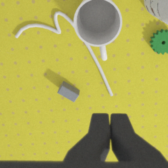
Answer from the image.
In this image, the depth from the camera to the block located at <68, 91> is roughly 0.506 m.
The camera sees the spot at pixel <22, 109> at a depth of 0.558 m.
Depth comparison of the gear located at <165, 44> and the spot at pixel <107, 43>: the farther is the gear located at <165, 44>.
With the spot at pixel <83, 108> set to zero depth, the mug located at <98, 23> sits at -0.079 m.
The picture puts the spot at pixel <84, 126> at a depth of 0.568 m.
